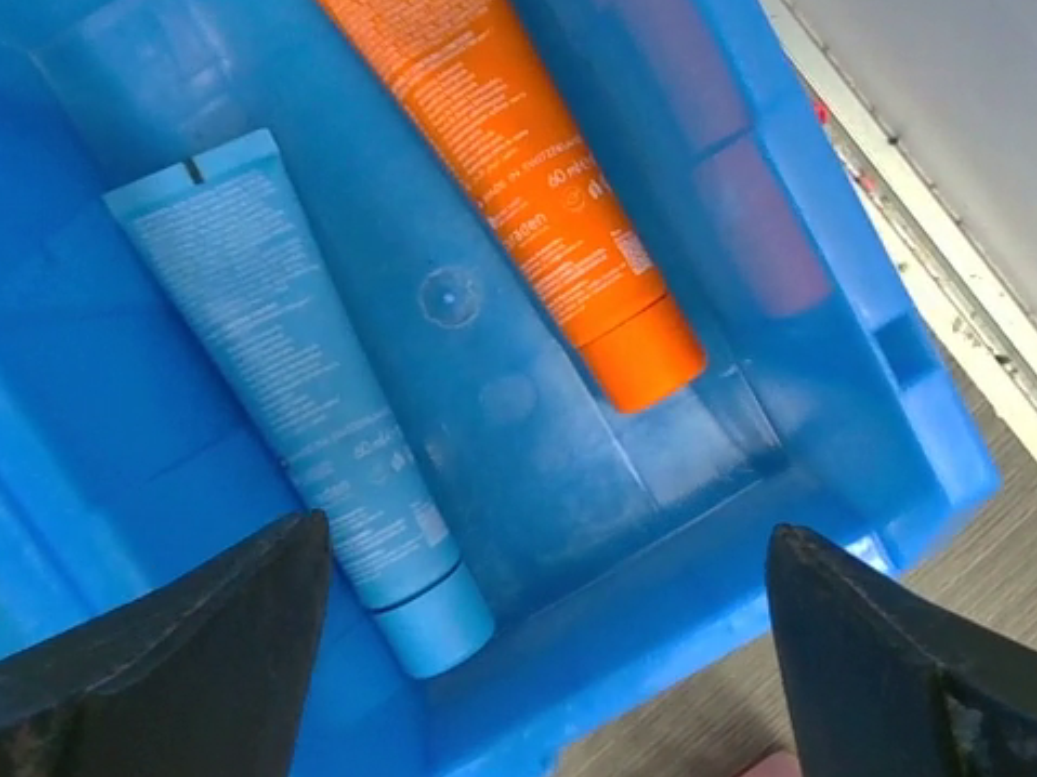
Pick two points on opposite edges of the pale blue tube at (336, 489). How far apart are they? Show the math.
Actual span ~ 14.9 cm
Opposite edges: (185, 162), (422, 675)
Span in pixels = sqrt((422 - 185)**2 + (675 - 162)**2) = 565 px
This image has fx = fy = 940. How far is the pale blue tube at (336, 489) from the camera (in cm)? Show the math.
Distance from the camera = focal length * actual span / span in pixels = 940 * 14.9 / 565 = 24.8 cm
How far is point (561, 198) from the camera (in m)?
0.237
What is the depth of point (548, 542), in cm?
27.8
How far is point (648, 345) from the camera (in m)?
0.243
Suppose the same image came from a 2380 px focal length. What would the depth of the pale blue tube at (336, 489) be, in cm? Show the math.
Distance from the camera = focal length * actual span / span in pixels = 2380 * 14.9 / 565 = 62.8 cm
